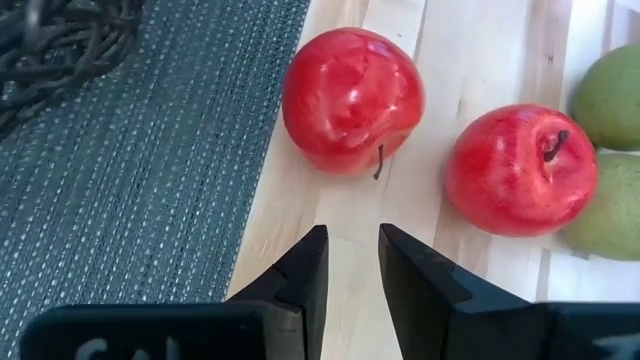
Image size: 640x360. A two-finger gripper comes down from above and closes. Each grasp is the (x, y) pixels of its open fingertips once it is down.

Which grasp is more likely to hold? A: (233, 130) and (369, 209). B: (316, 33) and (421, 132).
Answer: B

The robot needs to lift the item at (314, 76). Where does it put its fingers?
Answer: [[285, 60], [404, 153]]

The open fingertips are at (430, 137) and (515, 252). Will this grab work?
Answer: No

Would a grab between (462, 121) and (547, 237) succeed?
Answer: Yes

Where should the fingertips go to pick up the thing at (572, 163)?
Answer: [[493, 102], [530, 244]]

